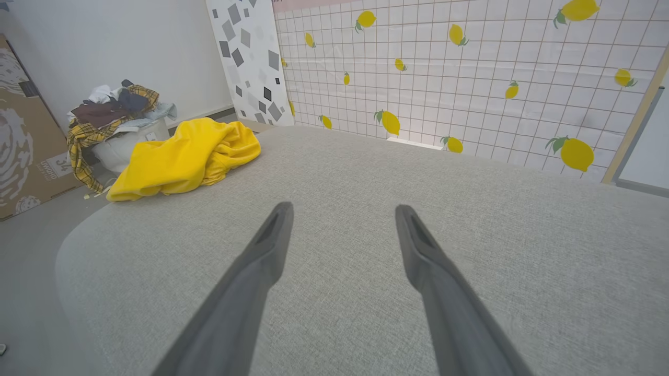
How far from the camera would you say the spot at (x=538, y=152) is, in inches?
The spot at (x=538, y=152) sits about 29.5 inches away.
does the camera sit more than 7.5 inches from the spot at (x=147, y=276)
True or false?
True.
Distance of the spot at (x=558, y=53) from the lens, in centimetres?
Estimated at 62.2 centimetres.
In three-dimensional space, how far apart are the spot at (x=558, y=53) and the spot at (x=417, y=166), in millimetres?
It's about 574 millimetres.
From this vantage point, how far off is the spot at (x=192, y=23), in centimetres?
161.2 centimetres from the camera.
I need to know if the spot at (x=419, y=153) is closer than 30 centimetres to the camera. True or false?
False.
